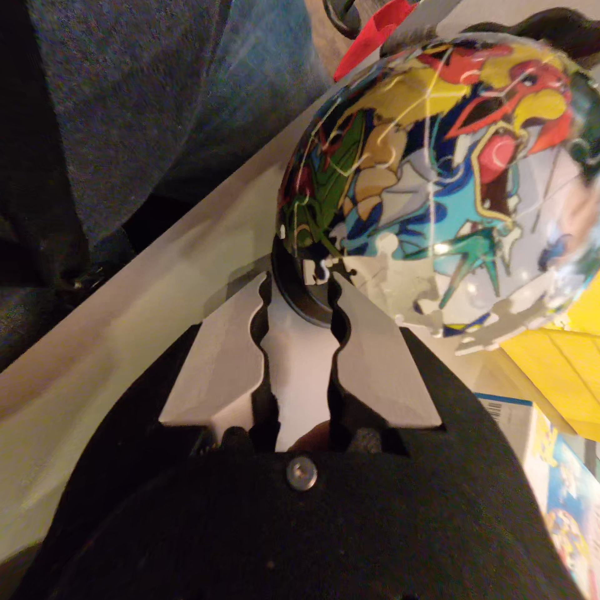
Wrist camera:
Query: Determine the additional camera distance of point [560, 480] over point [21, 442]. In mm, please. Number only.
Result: 108
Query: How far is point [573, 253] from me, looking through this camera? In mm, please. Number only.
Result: 66
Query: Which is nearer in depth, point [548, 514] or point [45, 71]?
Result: point [45, 71]
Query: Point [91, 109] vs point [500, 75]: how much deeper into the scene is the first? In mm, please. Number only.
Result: 22
